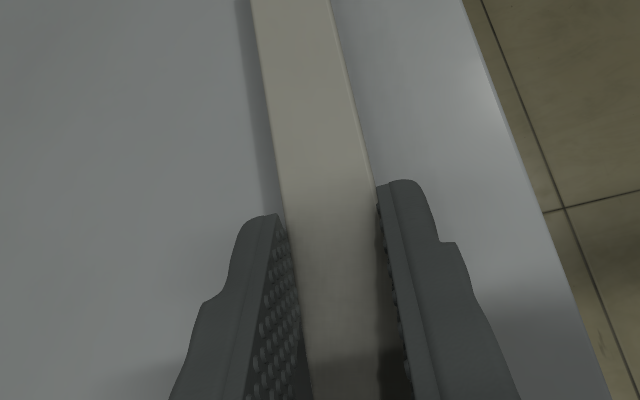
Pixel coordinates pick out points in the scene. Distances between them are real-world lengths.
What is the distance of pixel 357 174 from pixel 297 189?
1.7 cm

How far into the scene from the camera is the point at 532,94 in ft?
3.51

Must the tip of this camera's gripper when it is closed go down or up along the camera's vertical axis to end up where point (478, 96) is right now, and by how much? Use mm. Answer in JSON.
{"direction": "up", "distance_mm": 42}

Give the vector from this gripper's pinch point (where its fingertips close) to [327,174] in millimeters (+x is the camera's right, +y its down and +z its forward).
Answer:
(-3, -9, -10)

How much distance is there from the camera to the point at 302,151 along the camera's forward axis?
0.461ft

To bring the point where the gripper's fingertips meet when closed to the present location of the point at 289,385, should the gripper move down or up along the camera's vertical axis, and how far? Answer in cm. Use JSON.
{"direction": "down", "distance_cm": 3.5}

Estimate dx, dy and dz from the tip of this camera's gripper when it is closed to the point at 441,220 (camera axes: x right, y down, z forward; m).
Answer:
(0.038, 0.005, 0.033)

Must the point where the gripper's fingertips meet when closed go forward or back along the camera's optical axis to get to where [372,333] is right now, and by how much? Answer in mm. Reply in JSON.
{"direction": "back", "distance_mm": 27}

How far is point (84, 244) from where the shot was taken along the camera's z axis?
0.695 ft

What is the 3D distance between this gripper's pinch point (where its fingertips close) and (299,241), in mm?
20

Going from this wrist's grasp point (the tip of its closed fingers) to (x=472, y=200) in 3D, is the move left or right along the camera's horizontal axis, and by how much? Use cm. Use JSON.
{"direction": "right", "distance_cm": 4.9}

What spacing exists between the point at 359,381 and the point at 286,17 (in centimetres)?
10.9

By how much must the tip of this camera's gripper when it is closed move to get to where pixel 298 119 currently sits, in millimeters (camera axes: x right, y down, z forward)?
(-11, -25, -2)

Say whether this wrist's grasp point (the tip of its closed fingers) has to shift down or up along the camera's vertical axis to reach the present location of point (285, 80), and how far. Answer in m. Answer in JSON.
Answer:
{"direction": "up", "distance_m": 0.038}

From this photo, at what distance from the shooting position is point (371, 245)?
4.98 inches

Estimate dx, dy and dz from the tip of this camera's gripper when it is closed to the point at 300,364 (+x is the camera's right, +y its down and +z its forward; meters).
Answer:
(-0.011, 0.054, 0.027)

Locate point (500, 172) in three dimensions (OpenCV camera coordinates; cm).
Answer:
(6.4, -1.0, 18.1)

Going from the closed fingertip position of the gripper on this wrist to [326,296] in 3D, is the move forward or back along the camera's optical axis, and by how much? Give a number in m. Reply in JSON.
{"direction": "back", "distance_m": 0.022}

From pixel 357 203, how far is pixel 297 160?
0.071 feet

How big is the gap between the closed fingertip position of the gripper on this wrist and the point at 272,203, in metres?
0.06
